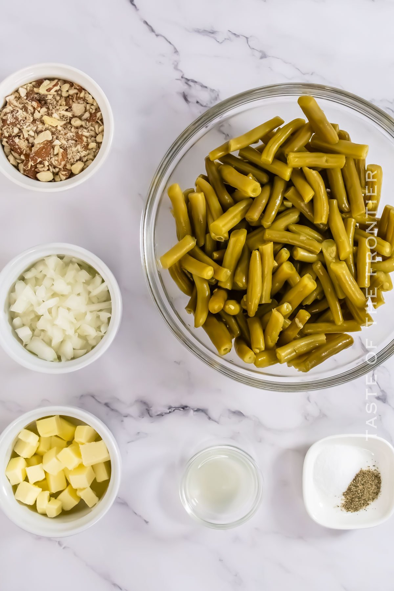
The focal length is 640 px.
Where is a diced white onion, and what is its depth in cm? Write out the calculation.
Location: (59, 308)
Opposite edges: (55, 360), (64, 257)
Size in pixels = √((64 − 55)² + (360 − 257)²) = 103 px
Real size ≈ 7.1 cm
Distance = focal length × real size ÷ size in pixels = 640 × 7.1 ÷ 103 = 44.1 cm
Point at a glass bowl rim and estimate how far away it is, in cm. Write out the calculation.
Location: (254, 502)
Opposite edges: (188, 514), (256, 463)
Size in pixels = √((256 − 188)² + (514 − 463)²) = 85 px
Real size ≈ 6.4 cm
Distance = focal length × real size ÷ size in pixels = 640 × 6.4 ÷ 85 = 48.2 cm
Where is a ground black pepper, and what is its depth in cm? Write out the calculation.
Location: (361, 490)
Opposite edges: (345, 511), (378, 470)
Size in pixels = √((378 − 345)² + (511 − 470)²) = 53 px
Real size ≈ 3.9 cm
Distance = focal length × real size ÷ size in pixels = 640 × 3.9 ÷ 53 = 47.1 cm
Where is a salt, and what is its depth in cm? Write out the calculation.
Location: (339, 467)
Opposite edges: (315, 485), (365, 449)
Size in pixels = √((365 − 315)² + (485 − 449)²) = 62 px
Real size ≈ 4.7 cm
Distance = focal length × real size ÷ size in pixels = 640 × 4.7 ÷ 62 = 48.5 cm
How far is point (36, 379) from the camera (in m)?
0.468
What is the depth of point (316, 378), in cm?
44.2
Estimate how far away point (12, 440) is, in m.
0.454
